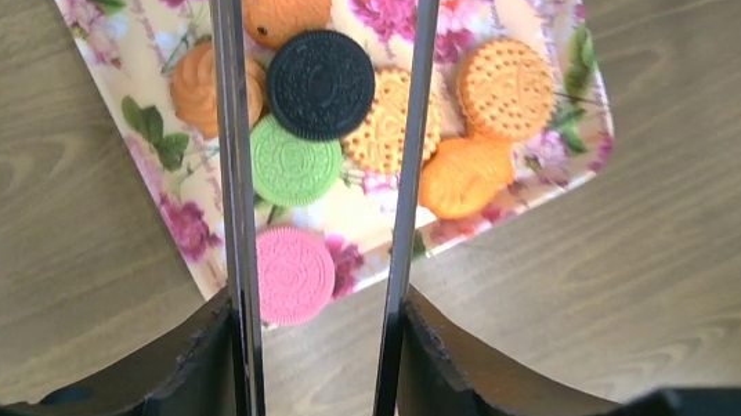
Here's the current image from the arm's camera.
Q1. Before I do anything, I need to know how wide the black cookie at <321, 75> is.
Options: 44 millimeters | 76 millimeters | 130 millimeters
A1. 44 millimeters

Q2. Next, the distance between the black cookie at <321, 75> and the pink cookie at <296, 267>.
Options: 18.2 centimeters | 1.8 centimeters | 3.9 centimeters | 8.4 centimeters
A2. 8.4 centimeters

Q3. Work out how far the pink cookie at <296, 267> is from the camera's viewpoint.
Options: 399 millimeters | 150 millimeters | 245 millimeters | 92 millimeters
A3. 245 millimeters

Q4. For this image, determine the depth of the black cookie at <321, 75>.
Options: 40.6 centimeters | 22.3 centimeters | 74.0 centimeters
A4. 22.3 centimeters

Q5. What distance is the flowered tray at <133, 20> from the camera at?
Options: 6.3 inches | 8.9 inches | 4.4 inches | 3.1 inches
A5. 8.9 inches

